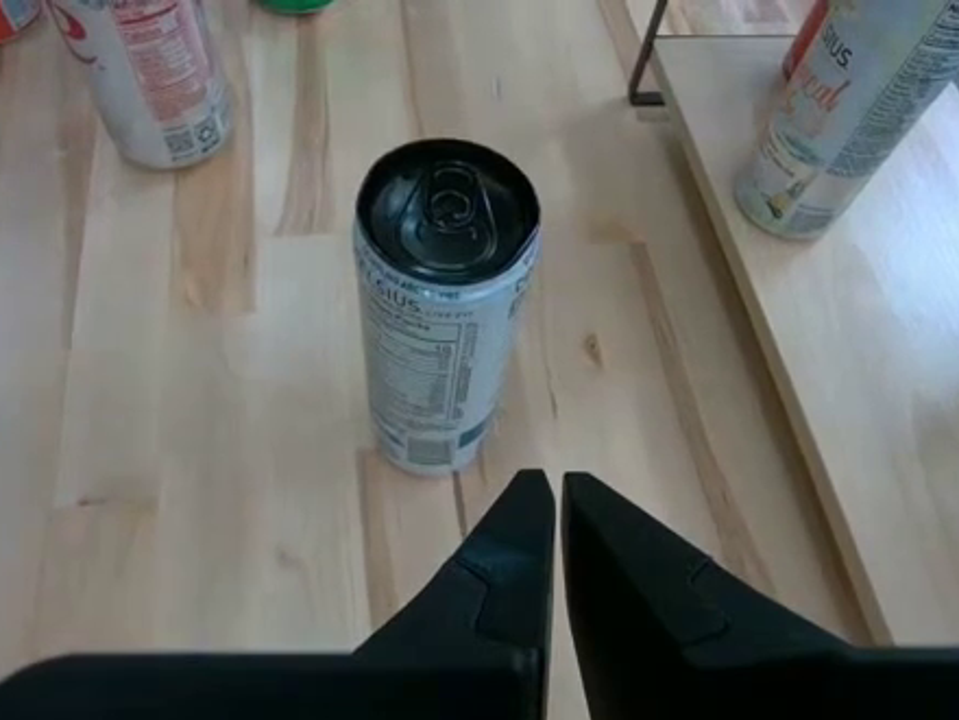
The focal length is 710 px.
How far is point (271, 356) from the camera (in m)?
0.35
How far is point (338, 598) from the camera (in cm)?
30.4
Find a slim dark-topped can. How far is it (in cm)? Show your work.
Pixel: (445, 306)
Edge pixels: (360, 306), (519, 306)
Apparent span = 519 - 360 = 159 px
Actual span: about 5.1 cm
Distance = focal length * actual span / apparent span = 710 * 5.1 / 159 = 22.8 cm
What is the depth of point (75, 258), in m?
0.36
